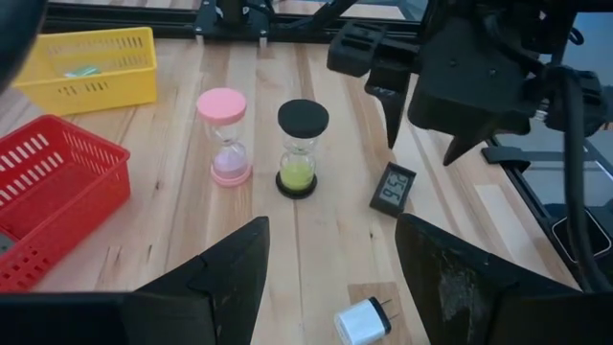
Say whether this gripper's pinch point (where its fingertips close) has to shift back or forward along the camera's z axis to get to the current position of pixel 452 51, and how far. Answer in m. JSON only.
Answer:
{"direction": "forward", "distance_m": 0.062}

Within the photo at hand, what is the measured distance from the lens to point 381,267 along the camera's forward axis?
11.72 inches

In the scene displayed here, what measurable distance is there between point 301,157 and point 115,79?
25.2 cm

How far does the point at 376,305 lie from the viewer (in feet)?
0.80

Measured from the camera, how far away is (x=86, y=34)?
1.371 ft

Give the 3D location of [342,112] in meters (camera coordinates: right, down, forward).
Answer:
(0.048, -0.090, 0.443)

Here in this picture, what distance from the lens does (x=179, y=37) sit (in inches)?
20.91

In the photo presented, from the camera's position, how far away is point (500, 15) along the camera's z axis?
0.17 m

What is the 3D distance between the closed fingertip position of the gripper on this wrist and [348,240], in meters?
0.21

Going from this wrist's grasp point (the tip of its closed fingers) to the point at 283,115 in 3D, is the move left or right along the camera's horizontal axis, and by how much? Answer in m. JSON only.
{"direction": "left", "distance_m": 0.033}

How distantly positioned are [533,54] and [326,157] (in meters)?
0.25

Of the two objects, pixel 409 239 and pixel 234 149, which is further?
pixel 234 149

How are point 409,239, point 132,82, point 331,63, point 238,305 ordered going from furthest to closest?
point 132,82 → point 331,63 → point 409,239 → point 238,305

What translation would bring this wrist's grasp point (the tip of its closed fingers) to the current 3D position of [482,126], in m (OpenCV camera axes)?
(0.083, -0.045, 0.055)

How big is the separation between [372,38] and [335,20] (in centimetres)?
39.4

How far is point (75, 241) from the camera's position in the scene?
0.28 meters

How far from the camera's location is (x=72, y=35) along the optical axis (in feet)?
1.36

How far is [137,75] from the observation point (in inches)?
14.80

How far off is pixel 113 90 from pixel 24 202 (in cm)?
15.8

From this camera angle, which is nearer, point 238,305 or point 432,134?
point 238,305

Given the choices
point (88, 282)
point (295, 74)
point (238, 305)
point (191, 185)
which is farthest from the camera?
point (295, 74)

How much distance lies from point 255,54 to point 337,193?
308 millimetres

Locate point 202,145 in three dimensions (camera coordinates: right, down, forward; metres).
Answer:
(-0.129, -0.037, 0.379)

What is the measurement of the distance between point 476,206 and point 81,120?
492 millimetres

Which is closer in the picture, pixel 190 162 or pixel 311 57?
pixel 190 162

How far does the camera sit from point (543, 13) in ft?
0.56

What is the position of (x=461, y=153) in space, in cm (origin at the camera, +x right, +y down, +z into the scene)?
(13.0, -1.9, 26.3)
